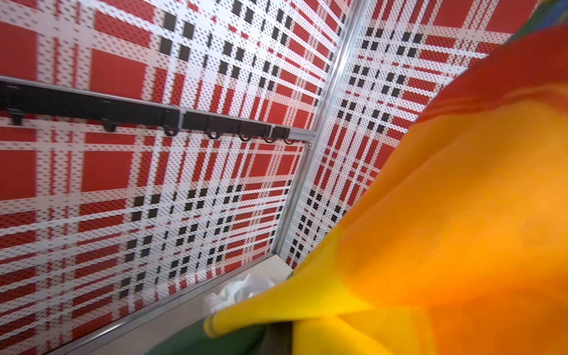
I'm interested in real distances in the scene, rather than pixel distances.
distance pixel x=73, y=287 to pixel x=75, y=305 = 1.9 inches
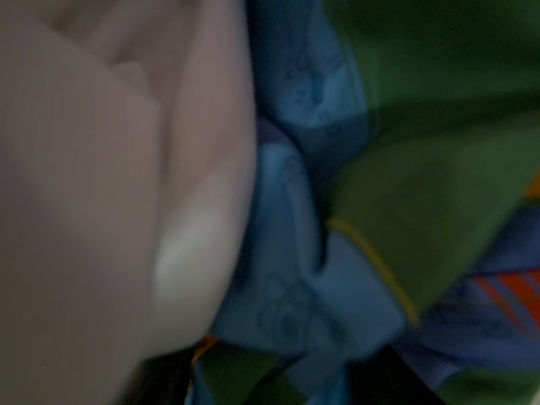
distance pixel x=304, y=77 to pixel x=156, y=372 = 3.4 inches
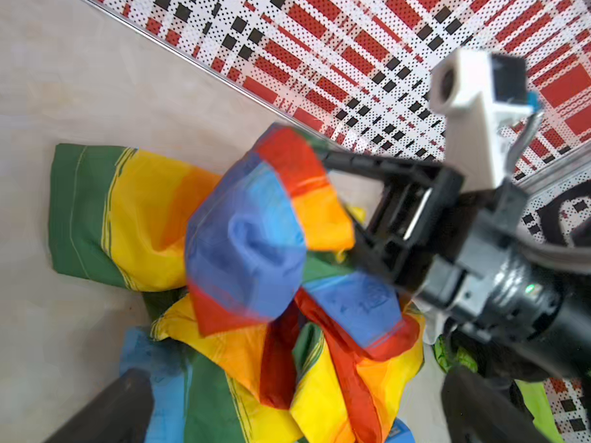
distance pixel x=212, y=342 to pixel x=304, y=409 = 3.1 inches
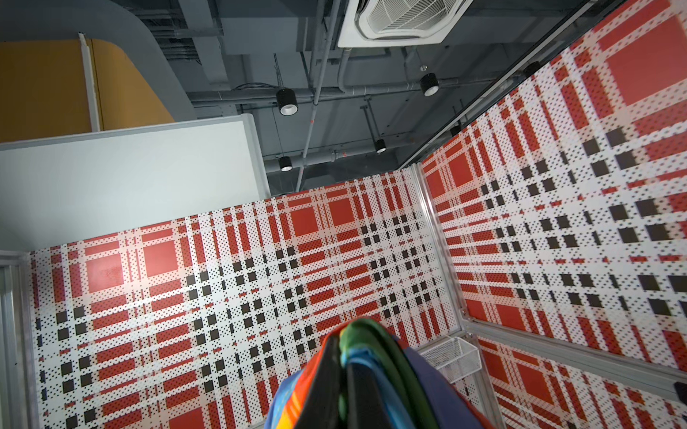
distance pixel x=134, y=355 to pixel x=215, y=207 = 14.3 inches
